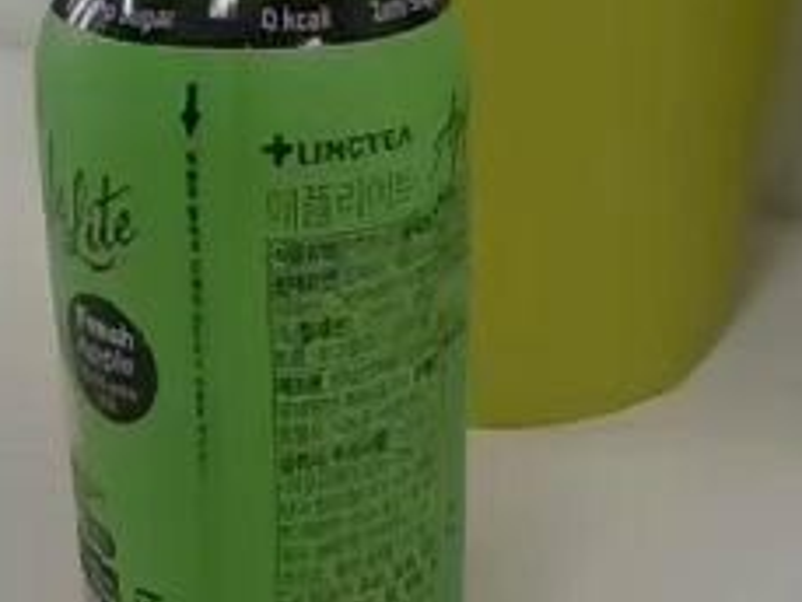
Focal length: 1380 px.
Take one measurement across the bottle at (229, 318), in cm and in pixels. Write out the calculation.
Actual size ≈ 6.0 cm
Opposite edges: (57, 318), (467, 318)
Size in the image = 467 − 57 = 410 px
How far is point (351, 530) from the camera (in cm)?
19.7
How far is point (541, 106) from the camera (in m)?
0.341
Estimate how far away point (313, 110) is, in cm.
17.4
